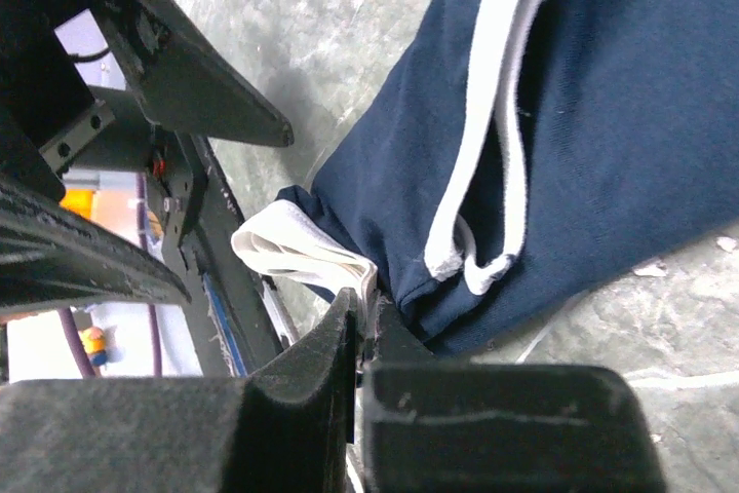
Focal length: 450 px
the cloth seen at (x=660, y=141) left/right of gripper: right
